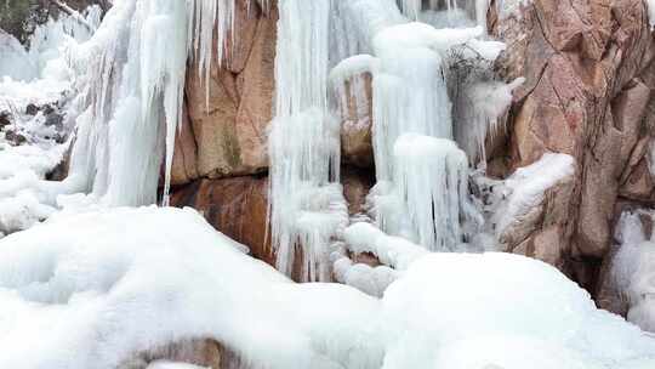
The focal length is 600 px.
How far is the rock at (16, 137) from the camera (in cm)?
952.3
